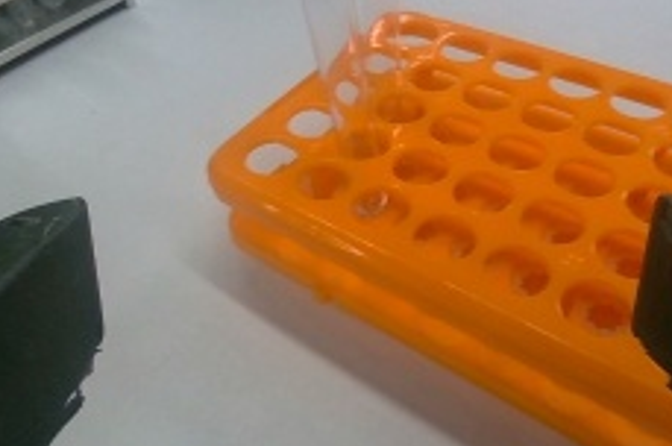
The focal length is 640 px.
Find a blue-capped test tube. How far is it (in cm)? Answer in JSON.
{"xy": [350, 98], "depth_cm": 19.8}
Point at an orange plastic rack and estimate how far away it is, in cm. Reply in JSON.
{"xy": [468, 236], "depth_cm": 18.6}
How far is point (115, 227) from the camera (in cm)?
27.0
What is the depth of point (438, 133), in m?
0.221
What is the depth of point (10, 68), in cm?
36.4
